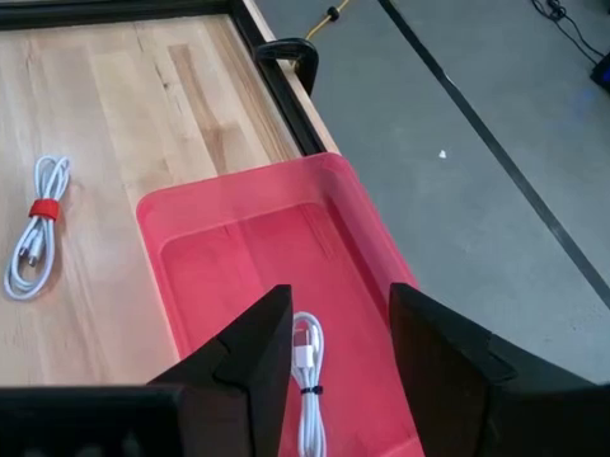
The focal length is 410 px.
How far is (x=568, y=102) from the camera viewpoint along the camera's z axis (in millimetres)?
2143

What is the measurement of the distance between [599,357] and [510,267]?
409 millimetres

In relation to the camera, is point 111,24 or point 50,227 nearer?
point 50,227

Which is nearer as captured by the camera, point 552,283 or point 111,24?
point 111,24

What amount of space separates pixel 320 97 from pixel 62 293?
1.588m

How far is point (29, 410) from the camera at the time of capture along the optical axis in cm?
3.5

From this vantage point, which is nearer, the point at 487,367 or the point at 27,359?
the point at 487,367

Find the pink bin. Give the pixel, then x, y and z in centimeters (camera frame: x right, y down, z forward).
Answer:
(197, 222), at (-10.0, -0.5, 38.3)

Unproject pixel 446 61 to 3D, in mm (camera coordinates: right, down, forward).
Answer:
(723, -853, 2105)

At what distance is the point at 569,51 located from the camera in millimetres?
2417

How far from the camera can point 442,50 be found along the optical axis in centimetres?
215.0

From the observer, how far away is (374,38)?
2069 millimetres

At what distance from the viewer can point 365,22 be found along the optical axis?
213.2cm

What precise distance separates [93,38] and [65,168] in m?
0.198

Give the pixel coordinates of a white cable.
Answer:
[306, 381]

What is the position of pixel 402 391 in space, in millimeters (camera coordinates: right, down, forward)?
(83, 140, 352)

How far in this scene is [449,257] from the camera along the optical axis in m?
1.487

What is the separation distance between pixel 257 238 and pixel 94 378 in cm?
17.6

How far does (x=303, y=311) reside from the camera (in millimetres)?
366
